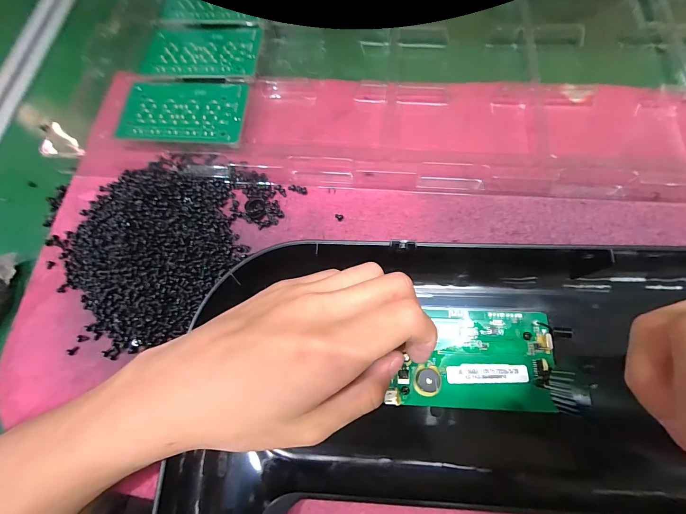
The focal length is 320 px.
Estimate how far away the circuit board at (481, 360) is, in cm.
20.0
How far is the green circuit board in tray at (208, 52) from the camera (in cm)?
28.5
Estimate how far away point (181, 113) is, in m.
0.26
